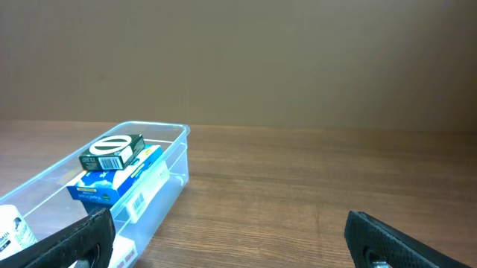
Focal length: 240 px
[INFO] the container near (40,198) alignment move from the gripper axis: Left 23 centimetres and down 12 centimetres
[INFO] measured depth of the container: 28 centimetres
